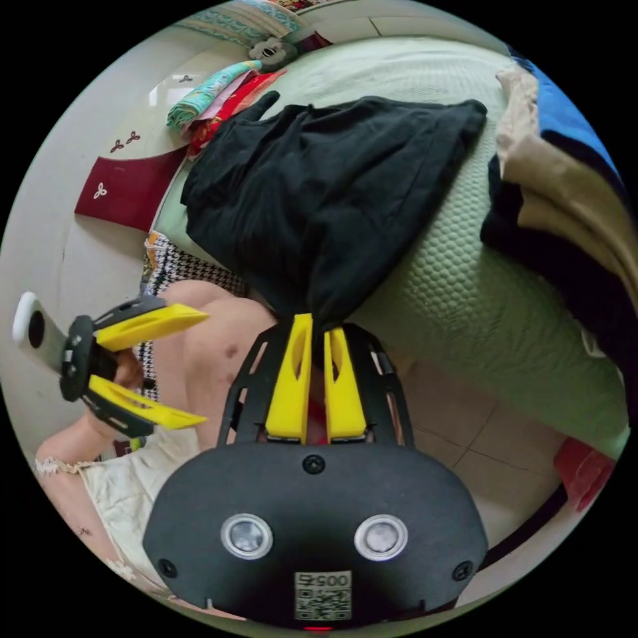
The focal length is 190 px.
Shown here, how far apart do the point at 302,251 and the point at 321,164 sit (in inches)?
4.71

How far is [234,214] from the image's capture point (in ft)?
0.946

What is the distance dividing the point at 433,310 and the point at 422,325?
2.2cm

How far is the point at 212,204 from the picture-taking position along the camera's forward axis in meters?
0.351

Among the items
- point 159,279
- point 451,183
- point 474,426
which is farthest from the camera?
point 159,279

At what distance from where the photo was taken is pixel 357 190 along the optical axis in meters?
0.154

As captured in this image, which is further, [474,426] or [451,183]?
[474,426]

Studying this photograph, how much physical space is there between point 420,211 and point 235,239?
282 millimetres

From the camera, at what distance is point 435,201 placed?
0.407 ft

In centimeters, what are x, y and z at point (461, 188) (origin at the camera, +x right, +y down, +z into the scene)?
(12.6, -12.0, 11.0)

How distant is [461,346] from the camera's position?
0.472ft

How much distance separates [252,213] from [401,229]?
0.229 m

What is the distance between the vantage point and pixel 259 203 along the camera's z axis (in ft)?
0.795

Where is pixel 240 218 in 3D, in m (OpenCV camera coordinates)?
(-0.139, -0.178, 0.273)

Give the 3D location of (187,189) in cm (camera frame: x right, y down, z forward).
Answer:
(-44.1, -44.2, 42.3)

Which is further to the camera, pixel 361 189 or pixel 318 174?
pixel 318 174

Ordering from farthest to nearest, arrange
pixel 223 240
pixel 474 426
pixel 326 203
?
pixel 474 426 → pixel 223 240 → pixel 326 203

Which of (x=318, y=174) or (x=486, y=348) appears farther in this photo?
(x=318, y=174)

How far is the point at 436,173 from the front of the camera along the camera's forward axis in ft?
0.368

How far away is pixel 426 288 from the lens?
145 mm

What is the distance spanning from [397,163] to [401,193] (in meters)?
0.039

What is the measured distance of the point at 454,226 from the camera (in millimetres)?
120

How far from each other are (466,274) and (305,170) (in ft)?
0.734
